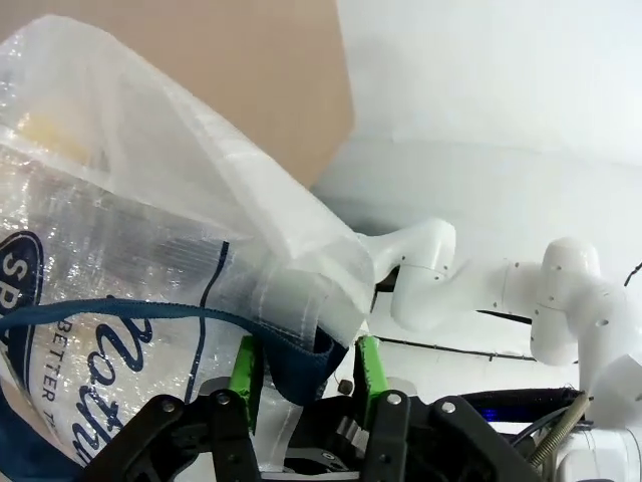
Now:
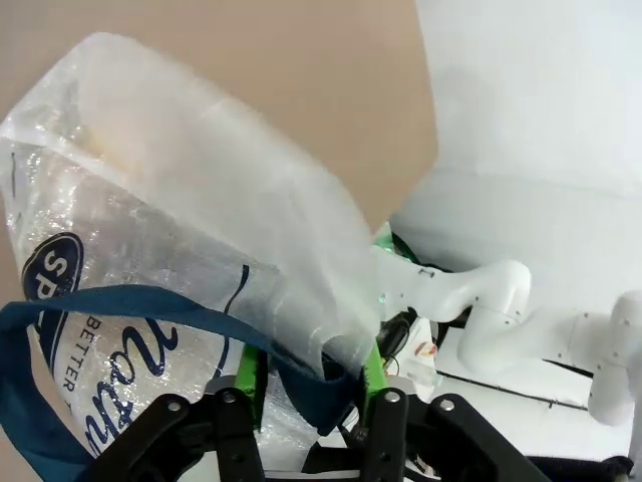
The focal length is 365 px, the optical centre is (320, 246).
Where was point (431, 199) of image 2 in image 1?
[349, 168]
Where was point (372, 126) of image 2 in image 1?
[291, 99]
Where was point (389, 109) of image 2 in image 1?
[306, 83]
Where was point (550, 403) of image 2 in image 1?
[489, 356]
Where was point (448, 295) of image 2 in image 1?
[376, 257]
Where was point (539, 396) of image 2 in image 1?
[478, 350]
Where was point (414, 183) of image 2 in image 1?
[334, 153]
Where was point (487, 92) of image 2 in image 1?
[400, 61]
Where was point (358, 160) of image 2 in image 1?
[279, 134]
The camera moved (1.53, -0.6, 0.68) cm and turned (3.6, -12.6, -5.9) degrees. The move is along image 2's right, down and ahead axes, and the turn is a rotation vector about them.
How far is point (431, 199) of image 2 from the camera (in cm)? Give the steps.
In image 1: (349, 168)
Lens distortion: small
With the camera's turn undone = (349, 168) rotated by (-3.6, 12.6, 5.9) degrees = (439, 197)
Shift in x = 439 − 431 = 8 px, too small to triangulate
Estimated depth ≈ 122.7 cm
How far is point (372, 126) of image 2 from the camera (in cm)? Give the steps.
In image 1: (291, 99)
Lens distortion: too large to triangulate
Estimated depth ≈ 54.8 cm
